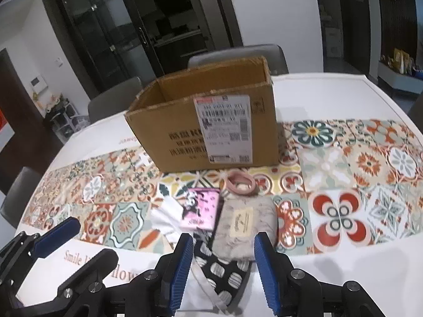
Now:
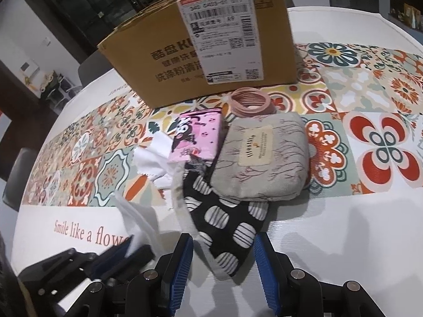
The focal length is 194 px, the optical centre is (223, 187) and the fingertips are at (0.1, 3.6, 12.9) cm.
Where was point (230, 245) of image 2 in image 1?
[226, 286]
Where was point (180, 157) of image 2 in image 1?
[188, 224]
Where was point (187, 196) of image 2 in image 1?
[197, 256]
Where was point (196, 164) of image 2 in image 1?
[201, 234]
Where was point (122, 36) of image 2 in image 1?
[147, 115]
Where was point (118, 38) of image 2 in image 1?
[143, 116]
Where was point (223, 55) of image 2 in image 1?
[224, 144]
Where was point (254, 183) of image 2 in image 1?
[240, 249]
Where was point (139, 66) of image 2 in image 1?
[157, 141]
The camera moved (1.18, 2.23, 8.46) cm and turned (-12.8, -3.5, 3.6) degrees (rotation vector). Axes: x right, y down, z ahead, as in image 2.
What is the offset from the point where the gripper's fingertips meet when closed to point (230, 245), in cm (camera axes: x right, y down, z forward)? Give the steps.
Match in image 1: (226, 286)
Lens distortion: too large to triangulate
Depth by eye ≈ 13.0 cm
Right of the camera ≈ 0.5 cm
Down from the camera ≈ 4.1 cm
Offset = (right, down, depth) − fingertips = (0.5, 4.1, 13.0) − (0.1, 3.6, 12.9) = (0.4, 0.5, 0.1) cm
Between the fingers? yes
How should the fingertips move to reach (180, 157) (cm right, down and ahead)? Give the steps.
Match in image 1: (188, 224)
Lens distortion: too large to triangulate
Depth by eye ≈ 17.9 cm
Right of the camera = (x − centre x) × depth / focal length = (180 − 223) × 17.9 / 194 = -4.0 cm
Down from the camera = (y − centre y) × depth / focal length = (157 − 187) × 17.9 / 194 = -2.8 cm
Offset = (right, down, depth) − fingertips = (-4.0, -2.8, 17.9) − (0.1, 3.6, 12.9) = (-4.1, -6.4, 5.0) cm
Between the fingers? no
